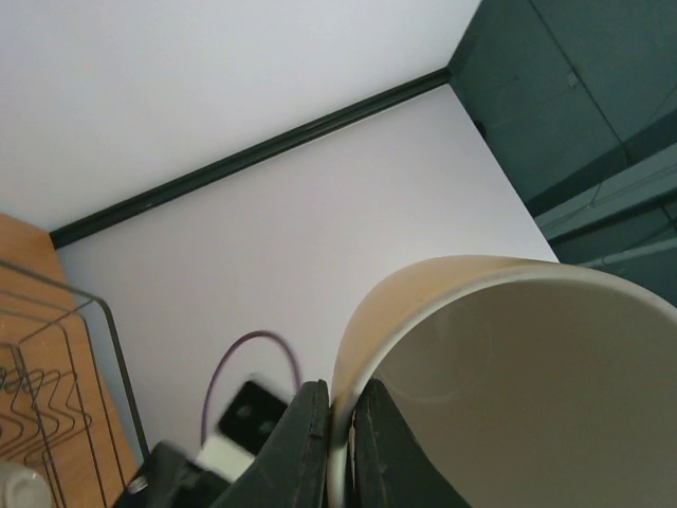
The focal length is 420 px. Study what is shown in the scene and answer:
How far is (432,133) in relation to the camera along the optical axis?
949 millimetres

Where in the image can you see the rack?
(53, 350)

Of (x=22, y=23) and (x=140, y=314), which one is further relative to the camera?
(x=140, y=314)

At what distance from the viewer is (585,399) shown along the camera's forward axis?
13.0cm

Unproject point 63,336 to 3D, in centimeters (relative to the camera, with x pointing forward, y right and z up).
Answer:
(70.6, -46.7, -13.9)

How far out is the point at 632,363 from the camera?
0.114 m

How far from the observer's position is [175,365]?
81.9 cm

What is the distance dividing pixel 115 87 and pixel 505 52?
308.2 cm

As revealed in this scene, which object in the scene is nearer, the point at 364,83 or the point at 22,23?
the point at 22,23

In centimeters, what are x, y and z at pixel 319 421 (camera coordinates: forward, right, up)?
(7.4, -0.3, -3.0)

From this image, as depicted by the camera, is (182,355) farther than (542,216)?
No

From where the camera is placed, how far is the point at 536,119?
2884 millimetres

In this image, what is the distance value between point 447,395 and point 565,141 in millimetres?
3096

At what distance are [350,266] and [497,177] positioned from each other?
39.3 centimetres

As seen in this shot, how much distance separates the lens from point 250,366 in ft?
2.713

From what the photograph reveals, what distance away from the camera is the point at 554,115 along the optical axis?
108.63 inches

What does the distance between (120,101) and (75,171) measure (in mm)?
181

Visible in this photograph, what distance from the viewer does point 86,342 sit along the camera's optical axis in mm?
768
